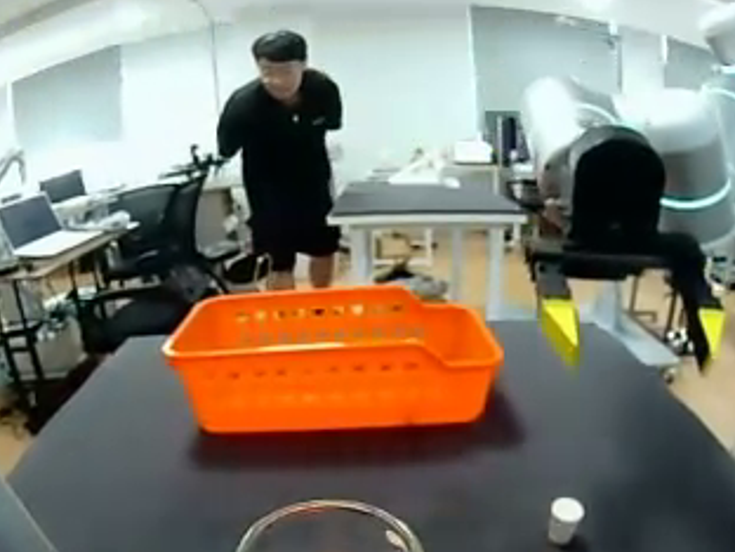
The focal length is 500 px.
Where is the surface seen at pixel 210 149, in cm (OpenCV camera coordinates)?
(-163.0, -140.9, 508.8)

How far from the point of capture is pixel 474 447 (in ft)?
1.306

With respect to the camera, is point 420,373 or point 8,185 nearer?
point 420,373

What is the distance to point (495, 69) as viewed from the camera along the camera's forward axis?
4.960 metres

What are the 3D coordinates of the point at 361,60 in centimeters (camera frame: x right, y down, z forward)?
(-3.3, -225.4, 485.0)

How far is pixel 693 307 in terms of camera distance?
271 millimetres

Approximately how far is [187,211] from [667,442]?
1.858 meters

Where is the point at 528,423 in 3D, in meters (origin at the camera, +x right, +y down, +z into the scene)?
(0.150, 0.130, 0.430)

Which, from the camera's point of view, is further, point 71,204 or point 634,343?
point 71,204

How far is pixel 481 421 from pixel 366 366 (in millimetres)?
126

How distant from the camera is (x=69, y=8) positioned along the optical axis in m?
3.084

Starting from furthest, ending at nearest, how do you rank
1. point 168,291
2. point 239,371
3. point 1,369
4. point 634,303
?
point 634,303
point 1,369
point 168,291
point 239,371

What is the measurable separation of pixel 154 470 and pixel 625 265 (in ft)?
1.335

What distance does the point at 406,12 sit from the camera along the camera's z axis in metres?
4.731

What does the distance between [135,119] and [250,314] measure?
5364 mm

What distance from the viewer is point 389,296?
53.2 centimetres

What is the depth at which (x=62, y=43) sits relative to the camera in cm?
399.5

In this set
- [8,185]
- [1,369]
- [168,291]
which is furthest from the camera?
[8,185]

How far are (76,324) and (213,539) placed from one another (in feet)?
7.870

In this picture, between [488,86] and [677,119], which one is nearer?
[677,119]

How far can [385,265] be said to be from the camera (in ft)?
10.449

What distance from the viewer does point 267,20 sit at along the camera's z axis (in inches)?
184.79

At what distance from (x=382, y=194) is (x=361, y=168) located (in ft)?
9.879
